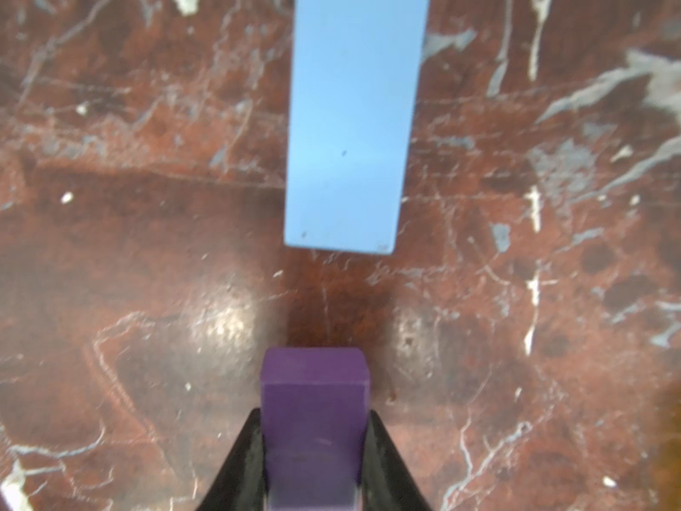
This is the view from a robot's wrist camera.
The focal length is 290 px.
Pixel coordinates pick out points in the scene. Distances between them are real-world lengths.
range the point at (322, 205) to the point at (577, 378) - 0.10 meters
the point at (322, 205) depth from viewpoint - 0.07 meters
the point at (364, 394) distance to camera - 0.08 meters
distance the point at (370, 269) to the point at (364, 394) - 0.03 meters
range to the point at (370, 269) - 0.09 meters
